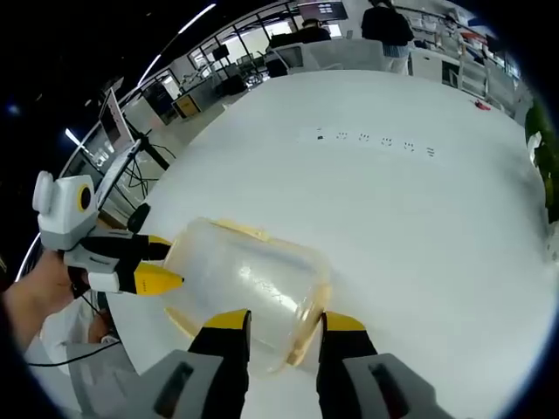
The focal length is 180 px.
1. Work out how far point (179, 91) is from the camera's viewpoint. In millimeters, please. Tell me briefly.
The z-distance from the camera to point (179, 91) is 3453 mm.
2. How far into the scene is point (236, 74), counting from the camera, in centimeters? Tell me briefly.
In this image, the depth of point (236, 74) is roughly 319.1 cm.
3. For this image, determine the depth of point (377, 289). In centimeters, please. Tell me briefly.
Point (377, 289) lies at roughly 16.5 cm from the camera.
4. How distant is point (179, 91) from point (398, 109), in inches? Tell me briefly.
From point (398, 109) to point (179, 91) it is 216.7 in.
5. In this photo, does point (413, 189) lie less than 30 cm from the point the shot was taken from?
Yes
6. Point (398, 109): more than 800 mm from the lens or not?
No
